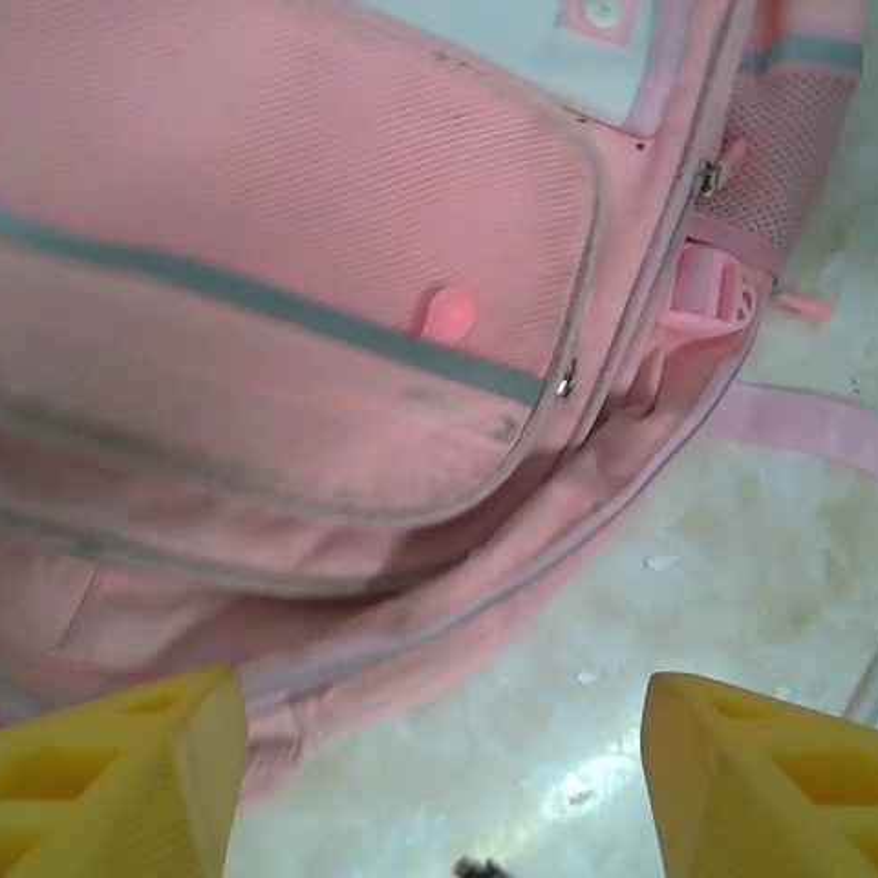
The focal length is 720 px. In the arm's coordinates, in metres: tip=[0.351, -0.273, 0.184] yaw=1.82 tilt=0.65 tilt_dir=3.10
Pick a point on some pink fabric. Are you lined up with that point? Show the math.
Pink fabric: at (842, 430)
Going straight down, the gripper lands at: (361, 633)
Error right in the image ≈ 0.206 m
Error up in the image ≈ 0.075 m
Image right, in the arm's axes = (cos(yaw), sin(yaw)) = (cos(1.82), sin(1.82)) = (-0.247, 0.969)
Image up, in the arm's axes = (-sin(yaw), cos(yaw)) = (-0.969, -0.247)
Move = error right * image right + error up * image up = 0.206 * (-0.247, 0.969) + 0.075 * (-0.969, -0.247) = (-0.124, 0.181) m
New position = tip + move = (0.351, -0.273) + (-0.124, 0.181) = (0.227, -0.092) m
Length of the move = sqrt((-0.124)^2 + 0.181^2) = 0.219 m
Lined up (within 0.02 m)? 0.219 >= 0.02, so no
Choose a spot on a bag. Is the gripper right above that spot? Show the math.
Bag: at (293, 321)
Going straight down, the gripper lands at: (361, 633)
Error right in the image ≈ -0.021 m
Error up in the image ≈ 0.084 m
Image right, in the arm's axes = (cos(yaw), sin(yaw)) = (cos(1.82), sin(1.82)) = (-0.247, 0.969)
Image up, in the arm's axes = (-sin(yaw), cos(yaw)) = (-0.969, -0.247)
Move = error right * image right + error up * image up = -0.021 * (-0.247, 0.969) + 0.084 * (-0.969, -0.247) = (-0.076, -0.041) m
New position = tip + move = (0.351, -0.273) + (-0.076, -0.041) = (0.275, -0.314) m
Length of the move = sqrt((-0.076)^2 + (-0.041)^2) = 0.086 m
Lined up (within 0.02 m)? 0.086 >= 0.02, so no
